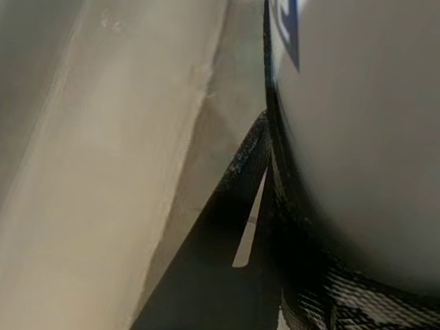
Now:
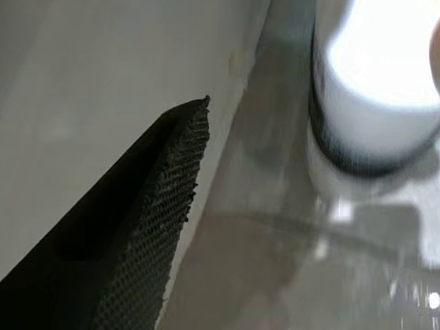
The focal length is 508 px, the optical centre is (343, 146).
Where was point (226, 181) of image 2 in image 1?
[189, 186]
